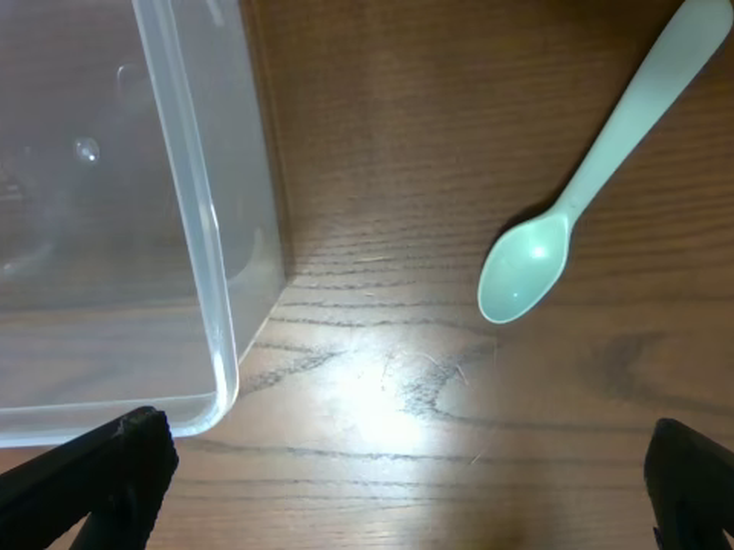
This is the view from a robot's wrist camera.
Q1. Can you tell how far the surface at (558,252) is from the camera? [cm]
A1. About 21.9 cm.

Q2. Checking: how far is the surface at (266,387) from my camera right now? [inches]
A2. 10.6 in.

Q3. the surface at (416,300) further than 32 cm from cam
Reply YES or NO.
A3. NO

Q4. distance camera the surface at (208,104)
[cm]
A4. Depth: 22.7 cm.

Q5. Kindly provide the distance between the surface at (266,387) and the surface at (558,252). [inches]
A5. Around 6.5 in.

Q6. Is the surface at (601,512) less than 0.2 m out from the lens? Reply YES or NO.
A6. NO

